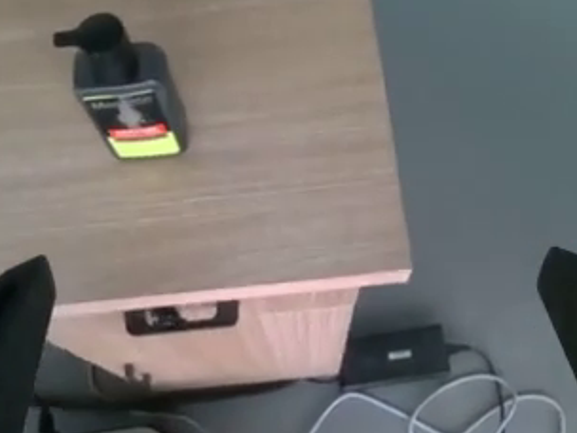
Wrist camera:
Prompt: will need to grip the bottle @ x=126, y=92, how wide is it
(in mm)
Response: 63 mm

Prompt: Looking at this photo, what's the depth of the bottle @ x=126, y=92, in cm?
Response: 41.5 cm

